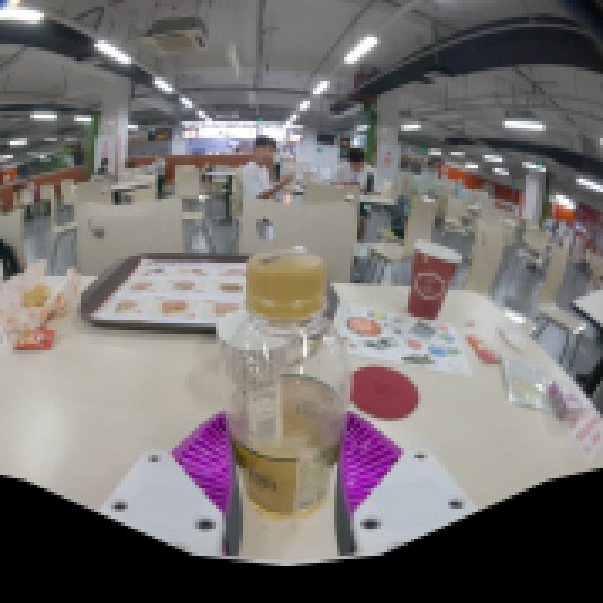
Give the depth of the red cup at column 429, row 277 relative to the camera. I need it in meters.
0.465 m.
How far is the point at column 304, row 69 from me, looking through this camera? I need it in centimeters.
465.7 cm.
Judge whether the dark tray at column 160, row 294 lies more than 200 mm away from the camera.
Yep.
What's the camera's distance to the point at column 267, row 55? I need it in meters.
4.107 m.
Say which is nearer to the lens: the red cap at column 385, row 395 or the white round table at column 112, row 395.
The white round table.
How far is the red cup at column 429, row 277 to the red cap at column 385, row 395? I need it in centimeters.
24.0 cm.
